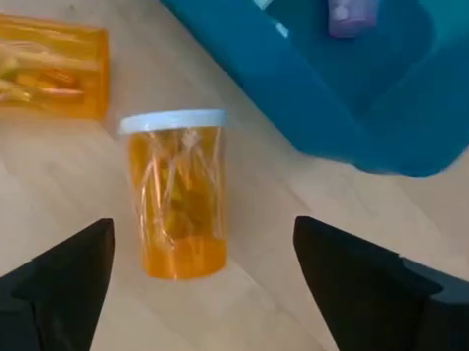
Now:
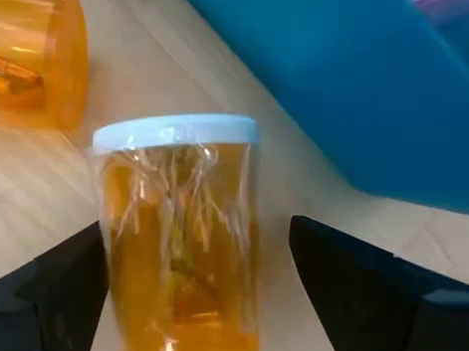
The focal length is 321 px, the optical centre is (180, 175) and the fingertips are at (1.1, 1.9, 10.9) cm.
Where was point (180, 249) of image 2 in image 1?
[178, 194]
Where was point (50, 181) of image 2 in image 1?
[87, 153]
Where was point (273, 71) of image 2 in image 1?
[237, 70]
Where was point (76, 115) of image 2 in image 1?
[104, 106]
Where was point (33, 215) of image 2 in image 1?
[76, 176]
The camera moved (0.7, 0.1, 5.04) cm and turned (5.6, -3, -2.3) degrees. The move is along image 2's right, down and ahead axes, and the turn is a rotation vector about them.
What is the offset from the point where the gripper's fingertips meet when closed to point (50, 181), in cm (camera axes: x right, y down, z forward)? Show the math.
Match in image 1: (87, 153)
Lens distortion: small
Corrected for the turn = (87, 153) rotated by (-5.6, 3, 2.3) degrees = (105, 181)
Shift in x = 105 - 50 = 55 px
Pixels from centre = 105 - 180 = -75 px
Depth = (focal length * move right - pixels from centre * move ahead) / shift = (321 * 0.7 - (-75) * 5.04) / 55 = (224.7 - (-378)) / 55 = 602.7 / 55 = 11.0 cm
Right of the camera = (x - centre x) * depth / focal length = (50 - 180) * 11.0 / 321 = -4.5 cm
Down from the camera = (y - centre y) * depth / focal length = (181 - 175) * 11.0 / 321 = 0.2 cm
From the fingertips = (right, down, depth) - fingertips = (-4.5, 0.2, 11.0) - (1.1, 1.9, 10.9) = (-5.6, -1.7, 0.1) cm
Between the fingers? no
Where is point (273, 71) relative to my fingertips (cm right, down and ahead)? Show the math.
Match in image 1: (237, 70)
Lens distortion: small
Corrected for the turn = (237, 70) rotated by (-5.6, 3, 2.3) degrees = (256, 105)
Shift in y = 105 - 71 = 34 px
Pixels from centre = 105 - 175 = -70 px
Depth = (focal length * move down - pixels from centre * move ahead) / shift = (321 * 0.1 - (-70) * 5.04) / 34 = (32.1 - (-352.8)) / 34 = 384.9 / 34 = 11.3 cm
Right of the camera = (x - centre x) * depth / focal length = (273 - 180) * 11.3 / 321 = 3.3 cm
Down from the camera = (y - centre y) * depth / focal length = (71 - 175) * 11.3 / 321 = -3.7 cm
From the fingertips = (right, down, depth) - fingertips = (3.3, -3.7, 11.3) - (1.1, 1.9, 10.9) = (2.2, -5.6, 0.4) cm
Between the fingers? no
